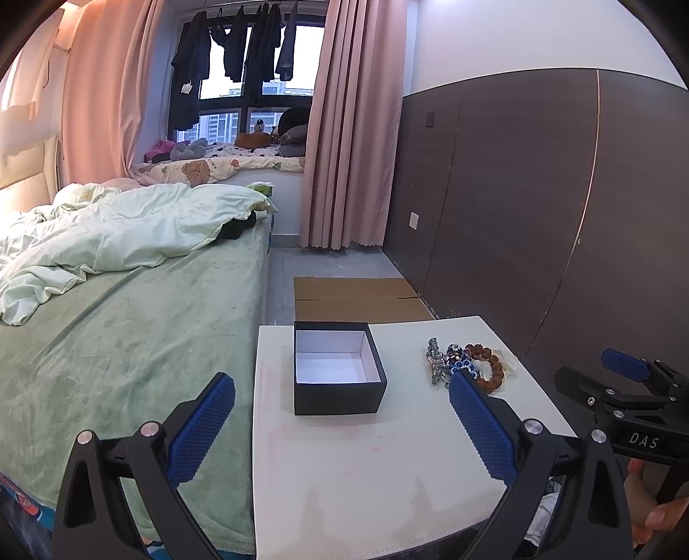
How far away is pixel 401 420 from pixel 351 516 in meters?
0.14

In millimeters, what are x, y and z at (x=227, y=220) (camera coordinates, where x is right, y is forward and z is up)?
(-355, 754, 185)

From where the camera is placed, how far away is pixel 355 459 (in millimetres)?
249

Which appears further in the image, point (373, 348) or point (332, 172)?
point (332, 172)

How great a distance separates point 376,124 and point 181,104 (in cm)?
157.4

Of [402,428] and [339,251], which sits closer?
[402,428]

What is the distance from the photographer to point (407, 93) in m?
1.56

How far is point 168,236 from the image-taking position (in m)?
0.63

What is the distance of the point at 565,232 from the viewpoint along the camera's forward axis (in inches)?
23.24

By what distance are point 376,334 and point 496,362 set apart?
0.22 metres

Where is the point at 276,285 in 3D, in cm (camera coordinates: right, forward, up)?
(-37.7, 146.7, -3.0)

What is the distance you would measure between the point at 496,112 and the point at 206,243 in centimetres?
116.0

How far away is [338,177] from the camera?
5.407 ft

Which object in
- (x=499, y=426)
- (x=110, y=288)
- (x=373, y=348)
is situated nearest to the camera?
(x=499, y=426)

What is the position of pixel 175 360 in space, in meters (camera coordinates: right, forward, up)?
(-0.255, 0.336, -0.118)

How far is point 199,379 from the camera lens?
1.045 feet

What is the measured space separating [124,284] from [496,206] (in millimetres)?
1219

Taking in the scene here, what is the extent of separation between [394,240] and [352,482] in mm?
1740

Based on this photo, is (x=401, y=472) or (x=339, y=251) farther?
(x=339, y=251)

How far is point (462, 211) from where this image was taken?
3.639ft

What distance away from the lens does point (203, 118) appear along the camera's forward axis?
2112mm

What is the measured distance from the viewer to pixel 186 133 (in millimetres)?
2129

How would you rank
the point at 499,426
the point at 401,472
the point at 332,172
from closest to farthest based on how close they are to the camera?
the point at 499,426
the point at 401,472
the point at 332,172
